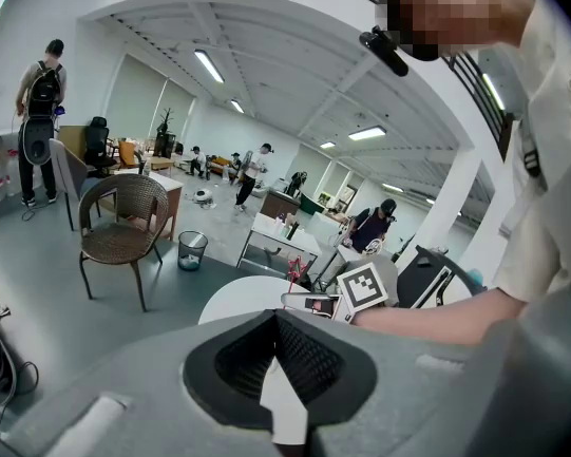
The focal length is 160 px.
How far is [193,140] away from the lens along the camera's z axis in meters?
4.884

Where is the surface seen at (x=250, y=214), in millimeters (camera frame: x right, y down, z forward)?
(-838, -334, 3747)

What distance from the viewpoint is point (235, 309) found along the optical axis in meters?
0.398

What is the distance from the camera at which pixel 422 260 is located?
110.3 centimetres

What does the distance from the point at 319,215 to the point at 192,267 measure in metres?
3.715

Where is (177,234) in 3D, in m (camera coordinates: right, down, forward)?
(-1.474, 0.085, 1.907)

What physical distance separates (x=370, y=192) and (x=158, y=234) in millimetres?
5804

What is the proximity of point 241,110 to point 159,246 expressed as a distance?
523.6 centimetres

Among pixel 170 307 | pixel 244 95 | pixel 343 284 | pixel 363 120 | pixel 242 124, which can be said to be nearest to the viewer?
pixel 343 284

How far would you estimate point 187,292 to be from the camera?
3.349ft

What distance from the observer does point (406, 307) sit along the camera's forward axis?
1060 mm

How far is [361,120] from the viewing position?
2.775 meters

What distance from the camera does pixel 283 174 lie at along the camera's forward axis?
213.64 inches

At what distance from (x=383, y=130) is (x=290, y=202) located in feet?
7.574

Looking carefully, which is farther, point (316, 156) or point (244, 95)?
point (316, 156)

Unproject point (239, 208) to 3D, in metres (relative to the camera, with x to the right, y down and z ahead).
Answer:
(-1.143, -0.499, 3.788)

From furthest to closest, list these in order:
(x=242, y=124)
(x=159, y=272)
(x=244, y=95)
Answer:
(x=242, y=124), (x=244, y=95), (x=159, y=272)

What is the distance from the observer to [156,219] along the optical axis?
1.265 metres

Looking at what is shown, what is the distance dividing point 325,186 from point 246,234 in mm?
3509

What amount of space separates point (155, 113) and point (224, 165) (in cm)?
294.3

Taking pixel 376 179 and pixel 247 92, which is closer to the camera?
pixel 247 92

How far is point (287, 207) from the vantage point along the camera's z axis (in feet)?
12.000
